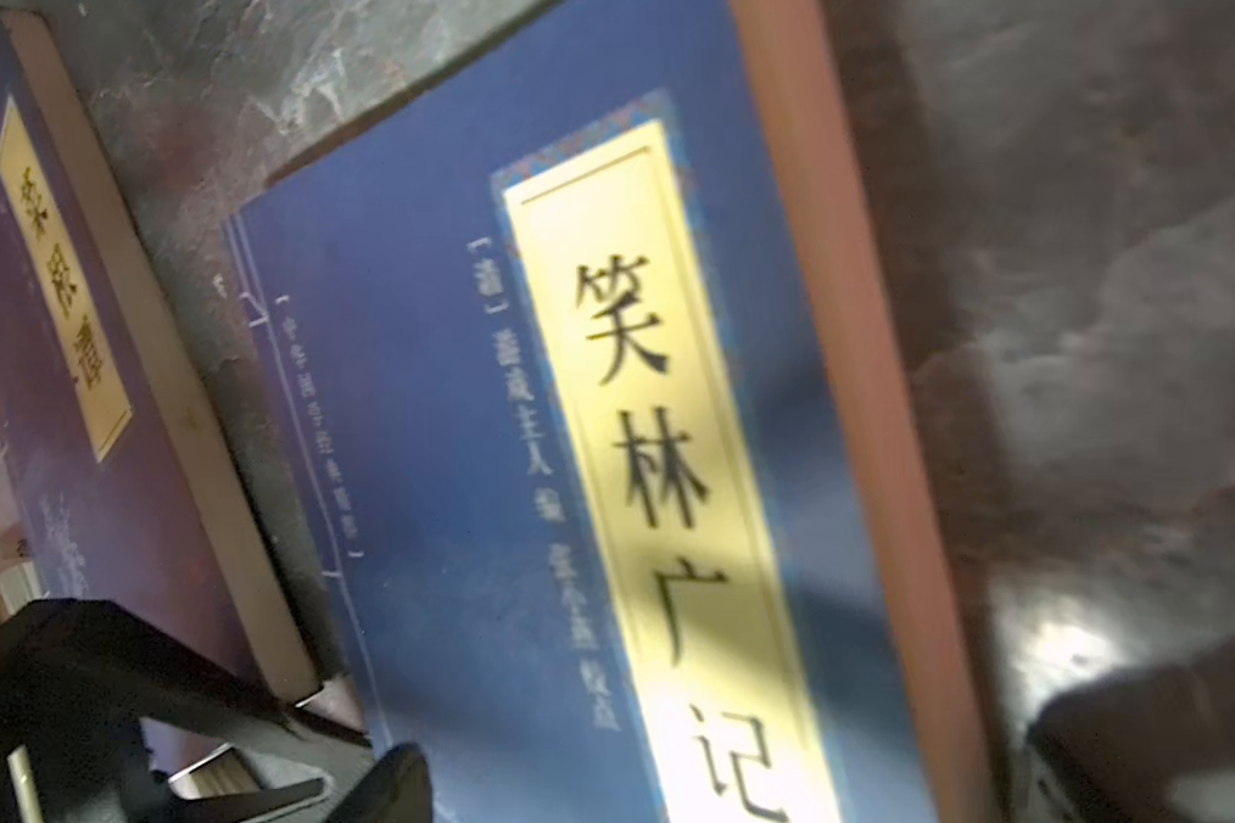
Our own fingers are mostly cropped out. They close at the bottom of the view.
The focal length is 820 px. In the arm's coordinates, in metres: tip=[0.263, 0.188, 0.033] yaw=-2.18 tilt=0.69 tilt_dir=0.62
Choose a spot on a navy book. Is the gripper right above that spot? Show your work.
Navy book: at (621, 510)
Where the gripper would land: (744, 752)
Gap right in the image ≈ -0.019 m
Gap up in the image ≈ 0.026 m
Image right, in the arm's axes = (cos(yaw), sin(yaw)) = (cos(-2.18), sin(-2.18)) = (-0.572, -0.820)
Image up, in the arm's axes = (-sin(yaw), cos(yaw)) = (0.820, -0.572)
Move = gap right × image right + gap up × image up = -0.019 × (-0.572, -0.820) + 0.026 × (0.820, -0.572) = (0.032, 0.001) m
Goal = tip + move = (0.263, 0.188) + (0.032, 0.001) = (0.295, 0.189) m
Length of the move = √(0.032² + 0.001²) = 0.032 m
Lined up (within 0.02 m)? 0.032 ≥ 0.02, so no
